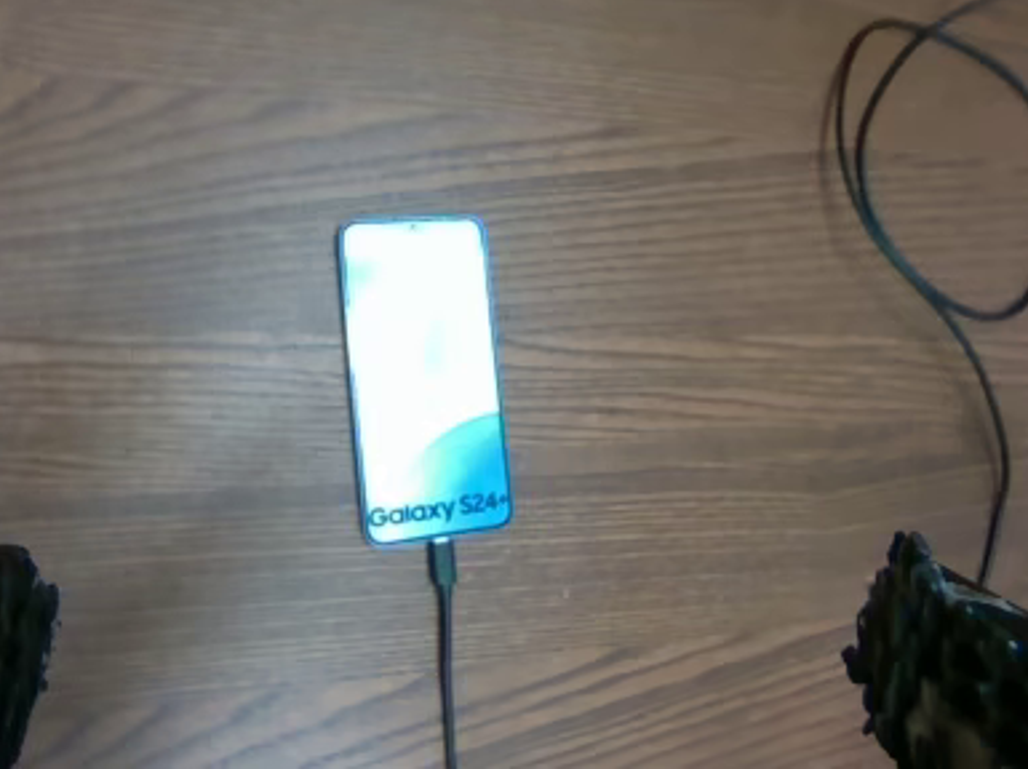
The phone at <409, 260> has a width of 7.3 centimetres.
